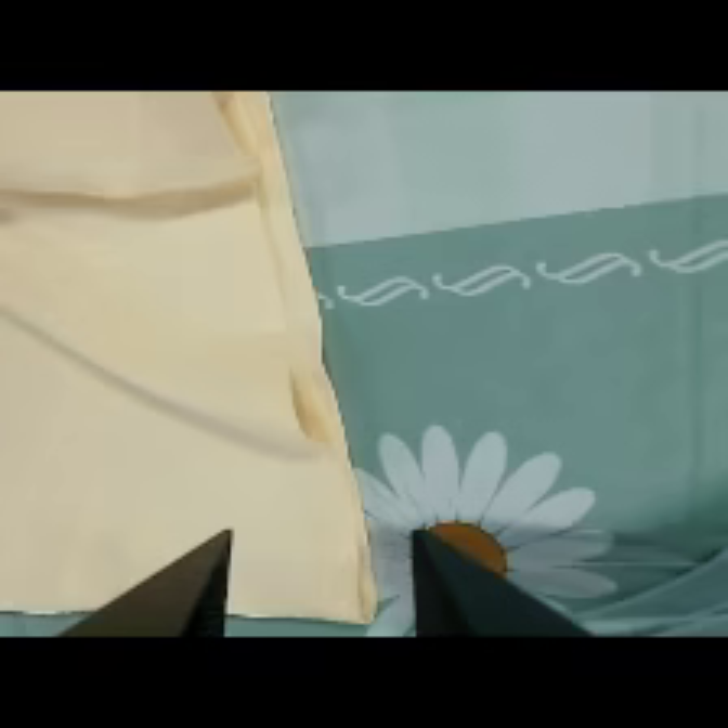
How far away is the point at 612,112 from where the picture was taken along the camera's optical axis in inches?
9.25

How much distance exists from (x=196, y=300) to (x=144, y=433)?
6.7 cm

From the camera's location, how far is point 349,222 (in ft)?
0.875

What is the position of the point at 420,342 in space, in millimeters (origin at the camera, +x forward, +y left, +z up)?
(279, -39, 23)

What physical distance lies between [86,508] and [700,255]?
0.893 feet

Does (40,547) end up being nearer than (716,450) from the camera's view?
No

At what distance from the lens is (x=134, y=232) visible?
0.942 ft

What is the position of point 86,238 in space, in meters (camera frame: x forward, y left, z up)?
(0.293, 0.090, 0.065)

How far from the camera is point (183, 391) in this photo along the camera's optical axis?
0.311 metres

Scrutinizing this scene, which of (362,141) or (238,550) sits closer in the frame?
(362,141)

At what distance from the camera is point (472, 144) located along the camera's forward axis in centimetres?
24.7

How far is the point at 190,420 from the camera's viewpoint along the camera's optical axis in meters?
0.315

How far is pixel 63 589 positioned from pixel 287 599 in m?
0.116

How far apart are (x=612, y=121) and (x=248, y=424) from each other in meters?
0.172

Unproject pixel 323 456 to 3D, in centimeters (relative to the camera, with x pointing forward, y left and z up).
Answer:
(30.6, -0.3, -2.1)

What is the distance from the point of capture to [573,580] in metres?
0.302

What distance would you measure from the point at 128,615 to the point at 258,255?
17.0 centimetres

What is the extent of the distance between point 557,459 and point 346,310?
0.099 meters

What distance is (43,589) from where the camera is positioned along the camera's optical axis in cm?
37.3

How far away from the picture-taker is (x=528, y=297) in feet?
0.863
